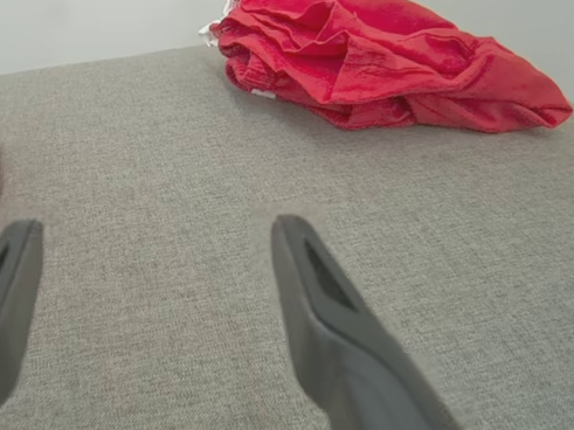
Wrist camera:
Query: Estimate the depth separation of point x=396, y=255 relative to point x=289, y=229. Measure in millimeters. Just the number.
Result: 142
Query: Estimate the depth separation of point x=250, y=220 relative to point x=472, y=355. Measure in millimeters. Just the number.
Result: 47
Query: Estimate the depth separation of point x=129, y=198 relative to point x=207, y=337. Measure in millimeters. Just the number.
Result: 59
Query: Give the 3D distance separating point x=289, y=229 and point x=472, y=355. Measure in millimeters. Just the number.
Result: 131
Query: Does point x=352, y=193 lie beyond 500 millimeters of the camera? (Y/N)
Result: N.
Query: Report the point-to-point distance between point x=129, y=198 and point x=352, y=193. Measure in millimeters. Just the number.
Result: 107
